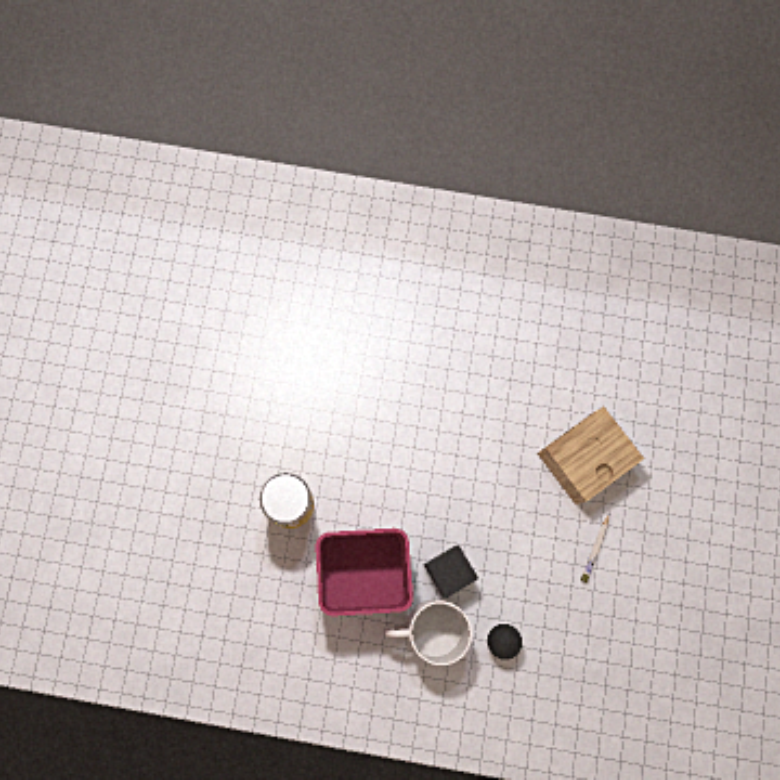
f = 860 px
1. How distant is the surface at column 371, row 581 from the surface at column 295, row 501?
18 cm
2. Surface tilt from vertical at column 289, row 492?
90 degrees
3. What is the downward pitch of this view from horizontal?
78 degrees
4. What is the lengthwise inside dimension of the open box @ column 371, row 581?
11 cm
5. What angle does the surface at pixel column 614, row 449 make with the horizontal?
0 degrees
